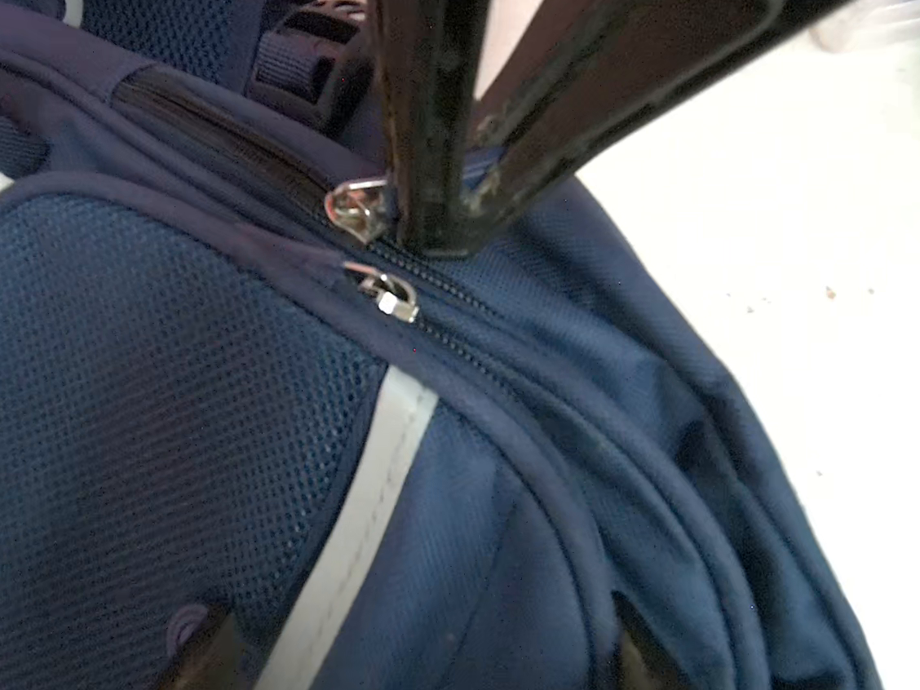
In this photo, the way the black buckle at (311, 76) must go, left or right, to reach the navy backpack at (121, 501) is left.
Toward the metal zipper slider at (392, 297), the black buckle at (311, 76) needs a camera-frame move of 0.021 m right, 0.054 m down and 0.036 m back.
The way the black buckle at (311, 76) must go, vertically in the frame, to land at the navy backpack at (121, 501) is down.
